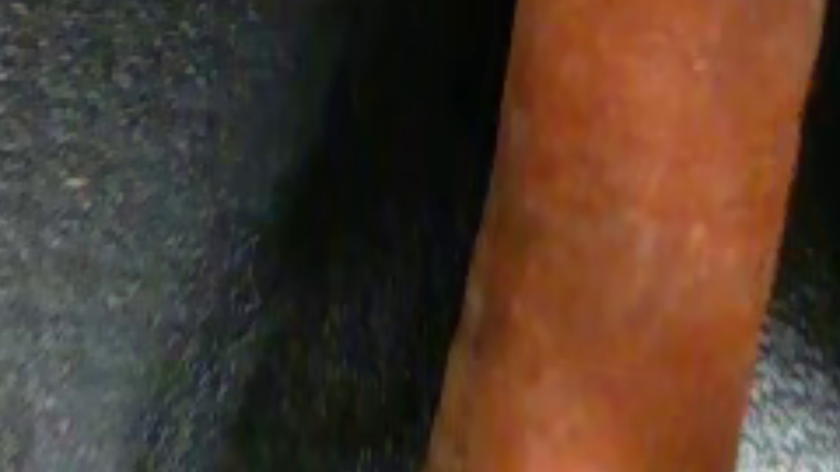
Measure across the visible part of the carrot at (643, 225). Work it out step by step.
Actual span ≈ 2.0 cm
Endpoints: (492, 191), (776, 255)
Span in pixels = √((776 − 492)² + (255 − 191)²) = 291 px
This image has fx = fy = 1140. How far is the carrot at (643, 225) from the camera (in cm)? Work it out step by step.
Distance = focal length × actual span ÷ span in pixels = 1140 × 2.0 ÷ 291 = 7.8 cm
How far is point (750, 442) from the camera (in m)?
0.106
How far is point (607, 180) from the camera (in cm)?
7.5
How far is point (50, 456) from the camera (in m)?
0.099
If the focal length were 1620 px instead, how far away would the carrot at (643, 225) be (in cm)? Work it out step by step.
Distance = focal length × actual span ÷ span in pixels = 1620 × 2.0 ÷ 291 = 11.1 cm
